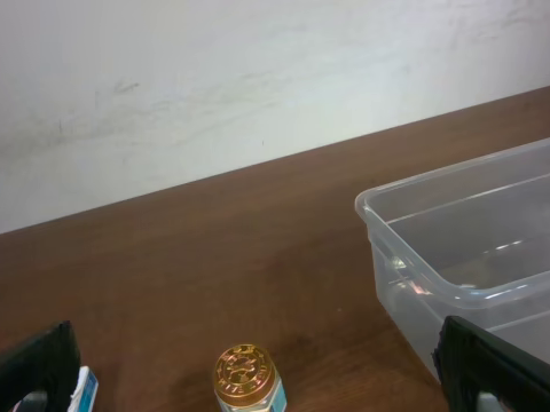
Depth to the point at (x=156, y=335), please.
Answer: 334 mm
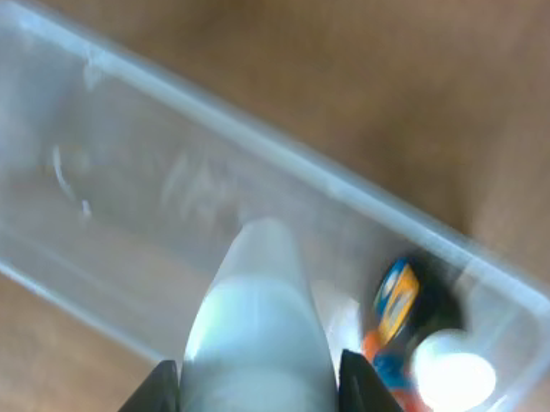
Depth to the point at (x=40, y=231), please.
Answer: 343 mm
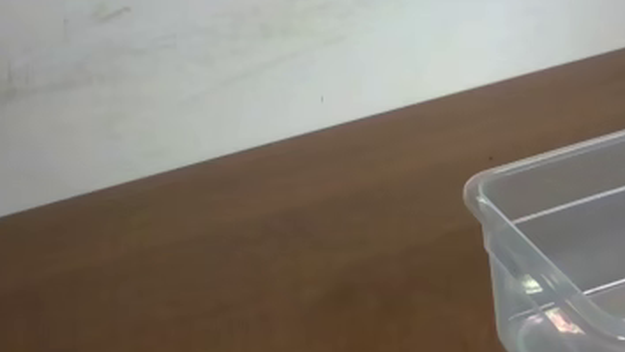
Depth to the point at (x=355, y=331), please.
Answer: 351 mm
